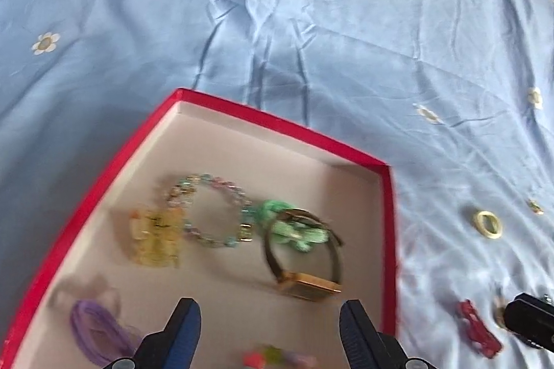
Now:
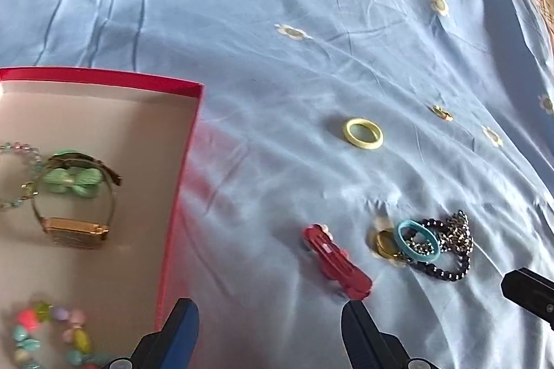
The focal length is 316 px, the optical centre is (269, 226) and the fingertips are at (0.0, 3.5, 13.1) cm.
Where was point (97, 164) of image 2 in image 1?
[323, 225]
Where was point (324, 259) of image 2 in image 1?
[473, 326]
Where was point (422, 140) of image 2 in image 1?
[524, 233]
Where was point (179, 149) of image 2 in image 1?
[378, 223]
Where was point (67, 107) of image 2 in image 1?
[257, 150]
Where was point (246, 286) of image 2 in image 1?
[430, 343]
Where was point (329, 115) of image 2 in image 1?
[465, 204]
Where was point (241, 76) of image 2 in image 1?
[403, 157]
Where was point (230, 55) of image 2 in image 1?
[393, 134]
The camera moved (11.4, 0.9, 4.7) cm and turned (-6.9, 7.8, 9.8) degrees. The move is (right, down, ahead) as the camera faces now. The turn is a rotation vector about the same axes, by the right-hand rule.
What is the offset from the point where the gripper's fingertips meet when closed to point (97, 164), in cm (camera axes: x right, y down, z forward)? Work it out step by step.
In image 1: (323, 225)
Lens distortion: too large to triangulate
Depth ≈ 17.6 cm
Right of the camera ≈ -10.9 cm
Down from the camera ≈ -4.0 cm
From the fingertips = (right, down, depth) − fingertips = (-10.9, -4.0, 17.6) − (0.0, 3.5, 13.1) = (-10.9, -7.5, 4.5) cm
Between the fingers? no
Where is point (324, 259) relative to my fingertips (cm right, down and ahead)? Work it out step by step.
In image 1: (473, 326)
Lens distortion: too large to triangulate
Depth ≈ 19.5 cm
Right of the camera = (x − centre x) × depth ÷ focal length = (324 − 269) × 19.5 ÷ 316 = 3.4 cm
Down from the camera = (y − centre y) × depth ÷ focal length = (259 − 226) × 19.5 ÷ 316 = 2.0 cm
From the fingertips = (right, down, depth) − fingertips = (3.4, 2.0, 19.5) − (0.0, 3.5, 13.1) = (3.4, -1.5, 6.4) cm
Between the fingers? no
